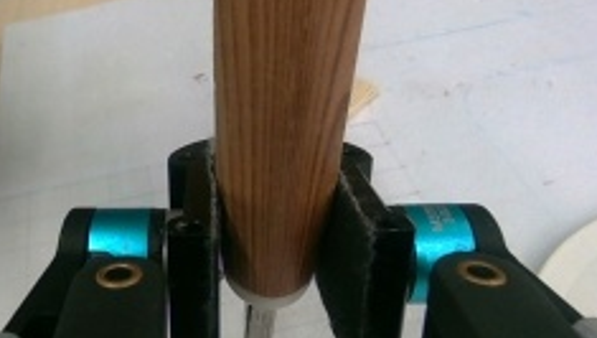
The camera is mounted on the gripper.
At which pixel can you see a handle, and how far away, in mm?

x=293, y=52, 75 mm

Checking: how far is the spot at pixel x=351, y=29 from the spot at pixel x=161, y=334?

47 mm

